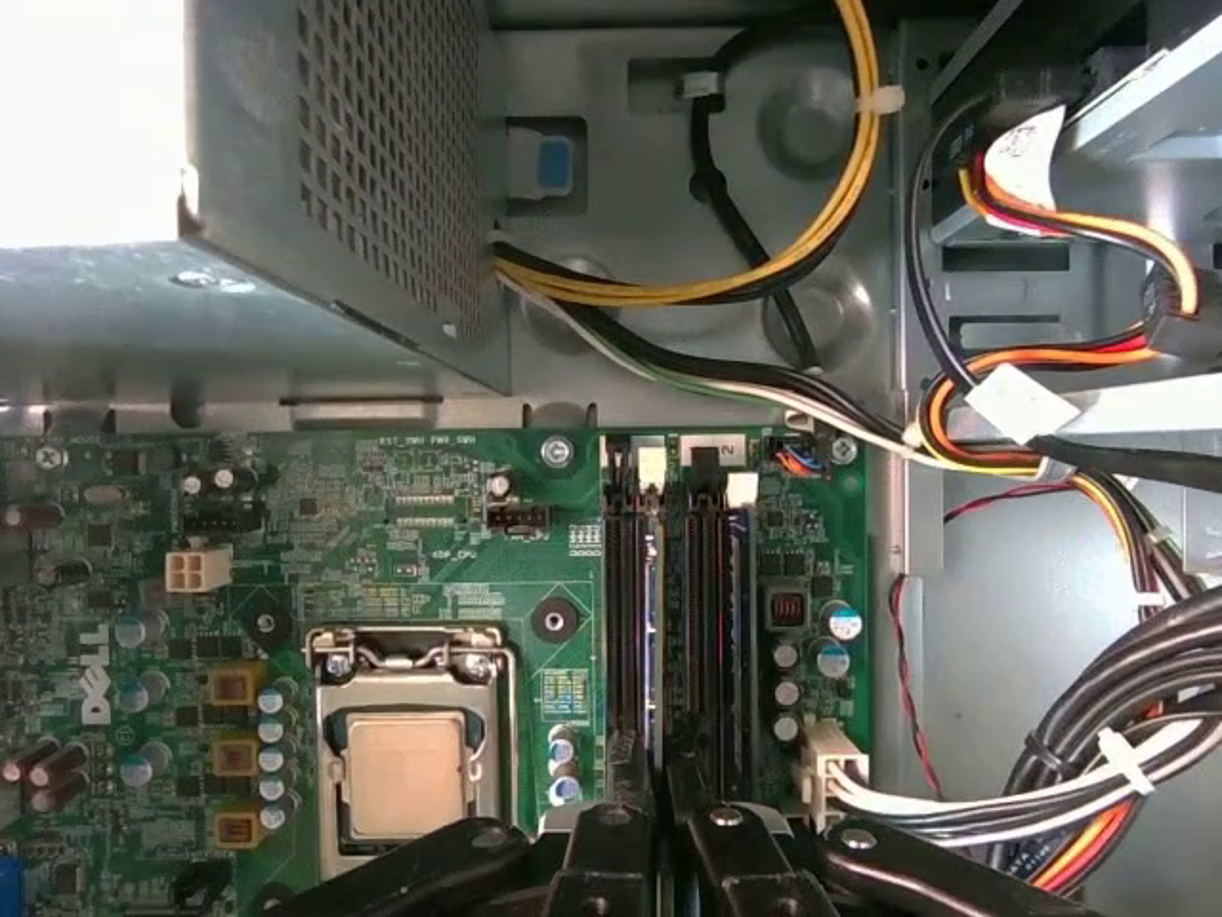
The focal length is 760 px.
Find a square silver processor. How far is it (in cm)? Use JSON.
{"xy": [405, 774], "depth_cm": 19.0}
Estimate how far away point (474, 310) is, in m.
0.156
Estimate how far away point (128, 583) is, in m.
0.196
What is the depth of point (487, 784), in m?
0.191
